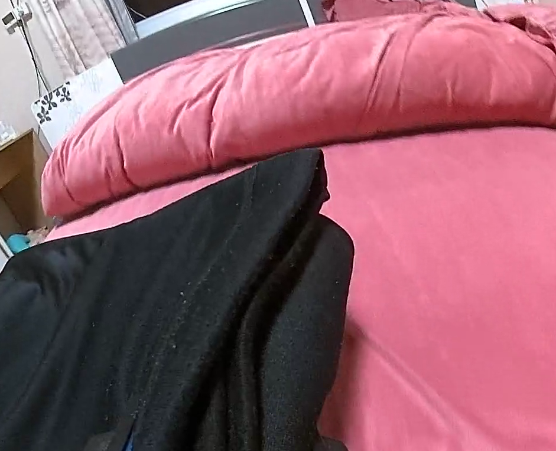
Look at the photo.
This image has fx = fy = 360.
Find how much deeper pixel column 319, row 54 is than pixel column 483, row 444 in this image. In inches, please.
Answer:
16.3 inches
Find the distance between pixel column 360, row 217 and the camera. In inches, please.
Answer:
15.4 inches
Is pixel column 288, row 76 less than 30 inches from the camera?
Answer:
Yes
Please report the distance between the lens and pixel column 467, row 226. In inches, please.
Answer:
13.2 inches
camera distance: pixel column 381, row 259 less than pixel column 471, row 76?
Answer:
Yes
